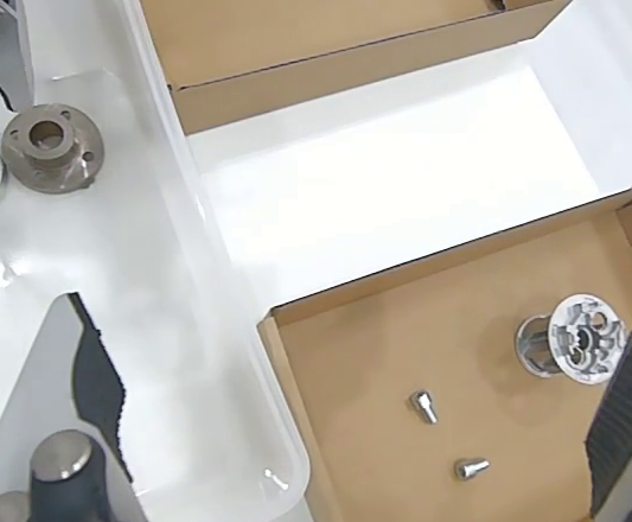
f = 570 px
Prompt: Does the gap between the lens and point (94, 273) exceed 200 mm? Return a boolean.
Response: True

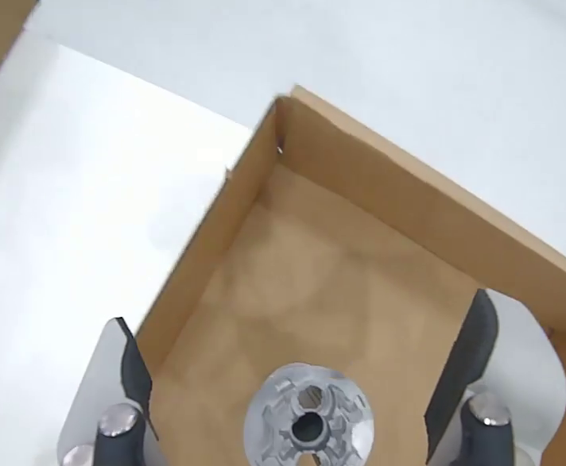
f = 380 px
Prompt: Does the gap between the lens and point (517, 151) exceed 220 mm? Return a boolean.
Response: True

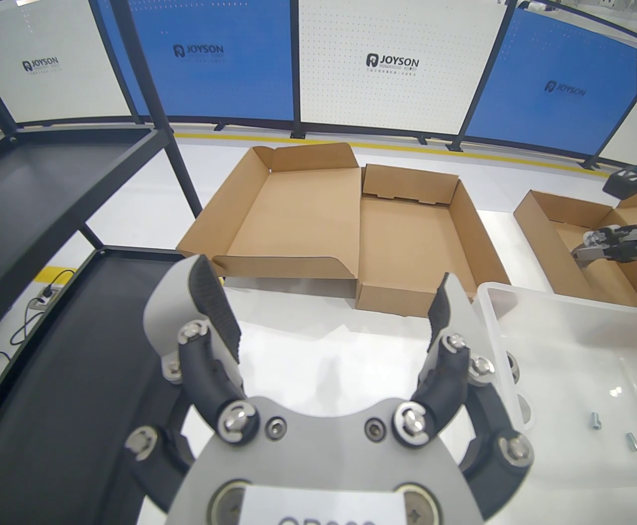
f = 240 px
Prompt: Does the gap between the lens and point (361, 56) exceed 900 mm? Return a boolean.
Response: True

